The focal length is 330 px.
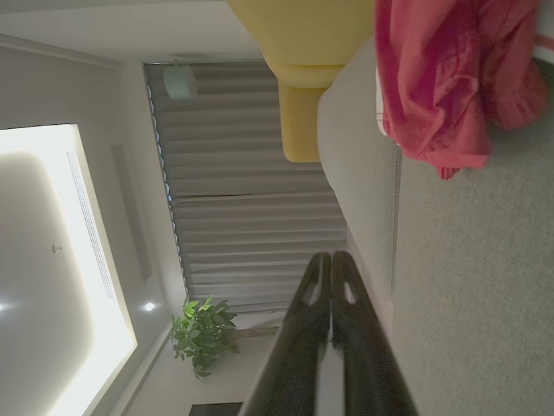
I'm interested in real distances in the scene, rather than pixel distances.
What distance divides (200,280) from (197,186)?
3.834 ft

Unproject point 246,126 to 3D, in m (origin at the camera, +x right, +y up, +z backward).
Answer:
(-0.304, 0.857, -3.673)

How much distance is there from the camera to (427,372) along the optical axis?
0.875 feet

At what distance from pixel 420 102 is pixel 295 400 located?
14.8 cm

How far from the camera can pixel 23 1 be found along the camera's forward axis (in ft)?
5.709

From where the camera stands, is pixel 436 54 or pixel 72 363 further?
pixel 72 363

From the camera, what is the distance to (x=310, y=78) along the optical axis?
1.869 metres

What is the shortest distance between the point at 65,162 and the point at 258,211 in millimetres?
1822

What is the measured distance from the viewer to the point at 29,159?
2507 mm

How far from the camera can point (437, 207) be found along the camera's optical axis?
0.249 meters

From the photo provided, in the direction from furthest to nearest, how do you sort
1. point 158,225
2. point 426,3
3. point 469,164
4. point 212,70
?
1. point 158,225
2. point 212,70
3. point 469,164
4. point 426,3

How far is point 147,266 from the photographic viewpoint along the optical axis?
3877mm

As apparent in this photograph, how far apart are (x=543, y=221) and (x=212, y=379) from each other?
140.85 inches

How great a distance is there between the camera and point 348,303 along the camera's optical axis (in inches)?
2.97

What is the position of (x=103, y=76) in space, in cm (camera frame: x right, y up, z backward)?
(-159.1, 120.8, -340.9)

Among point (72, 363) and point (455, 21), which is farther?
point (72, 363)

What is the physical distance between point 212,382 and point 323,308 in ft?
11.655

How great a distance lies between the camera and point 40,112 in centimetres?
267.9

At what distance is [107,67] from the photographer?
3.471m

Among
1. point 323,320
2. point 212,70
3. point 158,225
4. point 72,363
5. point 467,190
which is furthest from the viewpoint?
point 158,225

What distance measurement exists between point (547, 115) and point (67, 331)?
3.196 meters

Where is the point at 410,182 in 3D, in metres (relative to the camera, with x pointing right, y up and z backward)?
(0.139, 0.027, -0.330)

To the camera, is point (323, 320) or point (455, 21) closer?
point (323, 320)
